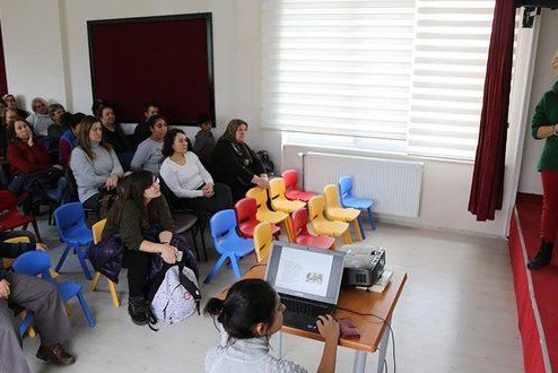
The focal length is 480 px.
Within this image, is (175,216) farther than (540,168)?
Yes

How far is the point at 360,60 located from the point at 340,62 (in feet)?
0.80

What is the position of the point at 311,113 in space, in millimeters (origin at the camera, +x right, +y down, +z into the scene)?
(384, -866, 5757)

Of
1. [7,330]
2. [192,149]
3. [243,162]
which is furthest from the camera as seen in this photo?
[192,149]

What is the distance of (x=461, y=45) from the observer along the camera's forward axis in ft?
15.9

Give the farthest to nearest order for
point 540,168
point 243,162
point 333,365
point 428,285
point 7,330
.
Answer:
point 243,162, point 428,285, point 540,168, point 7,330, point 333,365

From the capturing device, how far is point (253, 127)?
239 inches

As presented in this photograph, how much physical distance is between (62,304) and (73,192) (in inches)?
90.5

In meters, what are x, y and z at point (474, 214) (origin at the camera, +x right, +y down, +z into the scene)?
(1.98, 0.28, 4.86)

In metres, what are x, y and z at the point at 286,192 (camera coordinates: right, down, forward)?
(0.08, 0.07, 5.40)

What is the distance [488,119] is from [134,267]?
11.3ft

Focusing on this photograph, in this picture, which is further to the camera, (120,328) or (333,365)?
(120,328)

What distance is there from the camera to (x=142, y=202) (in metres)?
3.37

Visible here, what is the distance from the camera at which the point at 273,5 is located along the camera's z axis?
18.5ft

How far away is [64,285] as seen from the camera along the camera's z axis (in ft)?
10.6

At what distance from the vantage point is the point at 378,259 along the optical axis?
7.97 feet

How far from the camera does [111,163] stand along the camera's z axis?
4858 millimetres

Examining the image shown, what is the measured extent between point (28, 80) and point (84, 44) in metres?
1.18

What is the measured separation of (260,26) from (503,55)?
274 centimetres

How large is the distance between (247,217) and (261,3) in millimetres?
2804

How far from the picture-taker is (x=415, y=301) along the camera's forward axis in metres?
3.76

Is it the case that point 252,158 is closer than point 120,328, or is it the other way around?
point 120,328

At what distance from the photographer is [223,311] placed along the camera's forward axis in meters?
1.59
